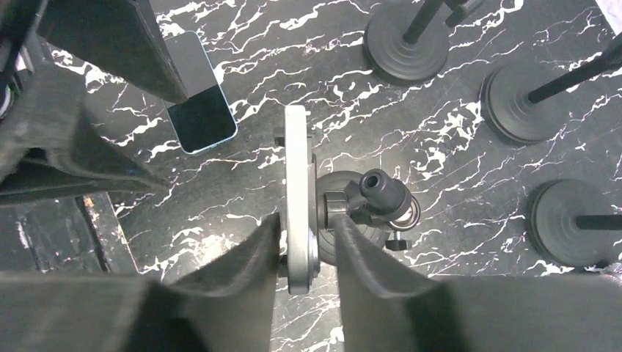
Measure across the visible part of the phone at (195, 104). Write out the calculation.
Physical span ≈ 14.8 cm
Edge pixels: (169, 38), (213, 146)
Span in pixels = sqrt((213 - 169)^2 + (146 - 38)^2) = 117 px
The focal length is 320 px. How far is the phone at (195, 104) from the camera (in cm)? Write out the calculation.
Depth = focal length * physical span / span in pixels = 320 * 14.8 / 117 = 40.5 cm
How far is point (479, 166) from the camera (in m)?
0.402
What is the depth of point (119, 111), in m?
0.384
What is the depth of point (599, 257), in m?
0.379
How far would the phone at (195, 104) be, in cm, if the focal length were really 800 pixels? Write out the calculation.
Depth = focal length * physical span / span in pixels = 800 * 14.8 / 117 = 101.2 cm
